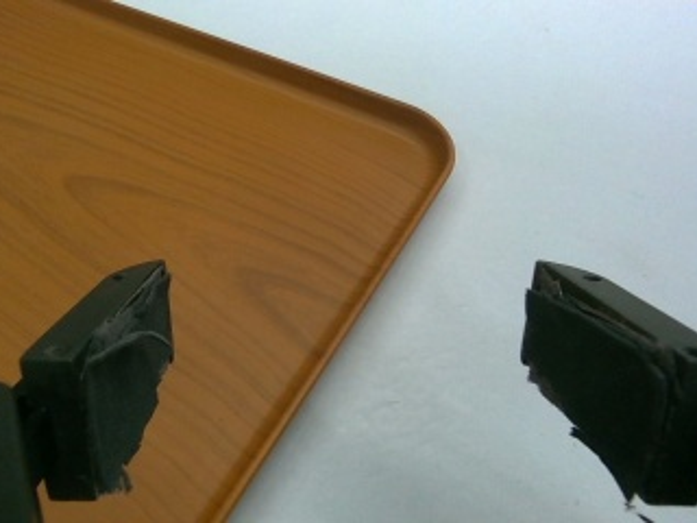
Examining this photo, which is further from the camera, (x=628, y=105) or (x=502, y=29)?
(x=502, y=29)

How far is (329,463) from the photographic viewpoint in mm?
151

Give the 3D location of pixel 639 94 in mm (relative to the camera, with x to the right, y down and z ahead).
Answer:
(161, -93, 277)

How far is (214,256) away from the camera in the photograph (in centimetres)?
19.1

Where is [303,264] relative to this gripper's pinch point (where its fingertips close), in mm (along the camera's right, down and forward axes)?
(-17, -5, 79)

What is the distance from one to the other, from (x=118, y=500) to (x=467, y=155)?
205 mm

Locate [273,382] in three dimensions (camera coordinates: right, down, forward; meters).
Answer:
(-0.026, 0.042, 0.163)

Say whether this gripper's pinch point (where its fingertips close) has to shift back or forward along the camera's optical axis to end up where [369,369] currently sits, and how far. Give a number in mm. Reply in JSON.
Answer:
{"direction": "forward", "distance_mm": 58}

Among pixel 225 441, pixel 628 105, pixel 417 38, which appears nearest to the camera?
pixel 225 441

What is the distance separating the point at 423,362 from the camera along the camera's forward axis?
6.84 inches

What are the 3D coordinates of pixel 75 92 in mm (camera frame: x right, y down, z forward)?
(-151, -94, 248)

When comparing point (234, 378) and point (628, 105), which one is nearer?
point (234, 378)

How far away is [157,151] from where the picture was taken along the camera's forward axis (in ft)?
0.739

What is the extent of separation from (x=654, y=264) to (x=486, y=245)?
0.225 ft

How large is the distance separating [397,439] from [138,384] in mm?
102

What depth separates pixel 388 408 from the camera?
0.163 m

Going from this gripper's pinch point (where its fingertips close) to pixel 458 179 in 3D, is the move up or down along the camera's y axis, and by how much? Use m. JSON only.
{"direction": "up", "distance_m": 0.045}

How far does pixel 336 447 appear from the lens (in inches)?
6.07

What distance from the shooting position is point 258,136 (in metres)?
0.235

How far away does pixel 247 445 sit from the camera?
0.492 ft

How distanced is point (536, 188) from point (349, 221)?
91mm

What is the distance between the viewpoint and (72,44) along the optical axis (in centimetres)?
27.4

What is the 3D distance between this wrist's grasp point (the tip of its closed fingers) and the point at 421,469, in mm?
76

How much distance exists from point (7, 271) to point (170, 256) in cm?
6.6

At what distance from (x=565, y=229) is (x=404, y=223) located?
7.1 cm

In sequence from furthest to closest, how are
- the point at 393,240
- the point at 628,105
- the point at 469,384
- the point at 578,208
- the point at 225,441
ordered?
the point at 628,105 → the point at 578,208 → the point at 393,240 → the point at 469,384 → the point at 225,441

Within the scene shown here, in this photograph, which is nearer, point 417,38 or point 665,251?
point 665,251
